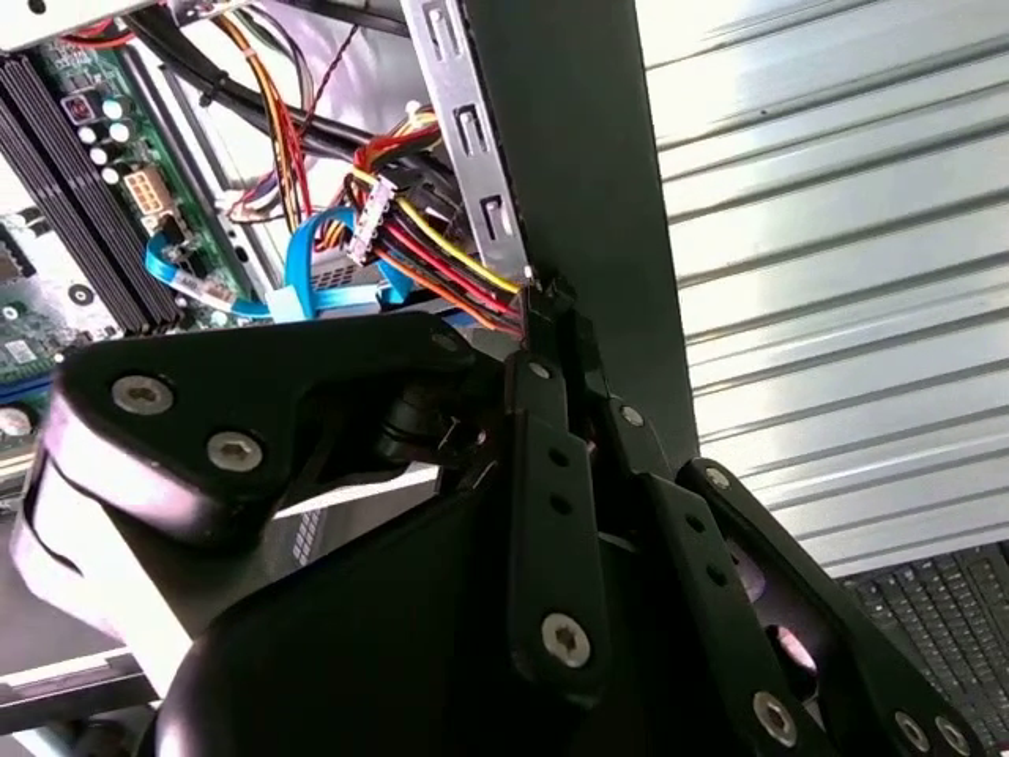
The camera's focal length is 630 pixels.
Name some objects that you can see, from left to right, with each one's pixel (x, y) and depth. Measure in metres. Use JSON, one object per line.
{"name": "green circuit board", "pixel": [49, 309], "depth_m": 0.334}
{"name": "green circuit board", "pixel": [70, 68], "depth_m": 0.274}
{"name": "multicolored wire bundle", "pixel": [106, 33], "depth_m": 0.256}
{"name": "white cable connector", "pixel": [226, 199], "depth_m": 0.309}
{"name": "multicolored wire bundle", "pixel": [254, 207], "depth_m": 0.306}
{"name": "multicolored wire bundle", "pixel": [260, 202], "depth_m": 0.301}
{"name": "multicolored wire bundle", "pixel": [290, 172], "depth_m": 0.247}
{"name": "white cable connector", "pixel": [382, 194], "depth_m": 0.151}
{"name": "multicolored wire bundle", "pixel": [409, 242], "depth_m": 0.154}

